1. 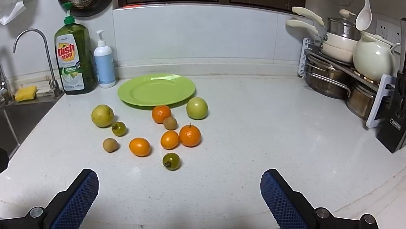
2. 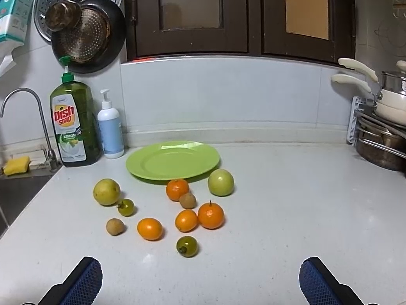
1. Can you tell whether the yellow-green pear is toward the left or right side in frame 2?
left
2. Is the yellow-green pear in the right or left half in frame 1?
left
